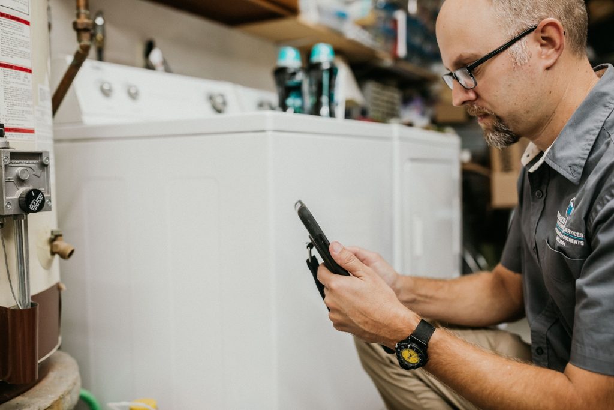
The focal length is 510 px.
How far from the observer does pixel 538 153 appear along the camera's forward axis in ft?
3.87

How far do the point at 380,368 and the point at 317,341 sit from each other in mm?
156

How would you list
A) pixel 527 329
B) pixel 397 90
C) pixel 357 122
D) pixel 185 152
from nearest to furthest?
pixel 185 152, pixel 357 122, pixel 527 329, pixel 397 90

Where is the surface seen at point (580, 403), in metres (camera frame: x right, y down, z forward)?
(0.44, 0.32, 0.82)

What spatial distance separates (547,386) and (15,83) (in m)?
1.08

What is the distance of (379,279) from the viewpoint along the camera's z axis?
947mm

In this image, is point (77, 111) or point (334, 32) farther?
point (334, 32)

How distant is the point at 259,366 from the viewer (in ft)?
3.48

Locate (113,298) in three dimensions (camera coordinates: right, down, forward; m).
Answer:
(-0.49, 0.23, 1.28)

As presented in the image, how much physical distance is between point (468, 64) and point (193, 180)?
0.65m

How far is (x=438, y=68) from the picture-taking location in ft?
11.2

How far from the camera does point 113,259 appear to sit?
127 centimetres

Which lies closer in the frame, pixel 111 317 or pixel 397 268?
pixel 111 317

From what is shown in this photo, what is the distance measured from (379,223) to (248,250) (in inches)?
20.8

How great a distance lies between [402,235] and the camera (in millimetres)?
1601

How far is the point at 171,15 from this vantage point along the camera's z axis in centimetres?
188

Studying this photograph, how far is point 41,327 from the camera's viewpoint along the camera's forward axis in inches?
40.7

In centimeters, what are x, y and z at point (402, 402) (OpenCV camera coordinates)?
(22, 45, 116)

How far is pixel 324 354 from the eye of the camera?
1213 millimetres

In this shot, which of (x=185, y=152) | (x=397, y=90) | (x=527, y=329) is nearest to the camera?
(x=185, y=152)

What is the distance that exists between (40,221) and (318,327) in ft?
2.10

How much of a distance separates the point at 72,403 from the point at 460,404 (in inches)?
32.7

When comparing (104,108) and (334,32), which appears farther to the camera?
(334,32)
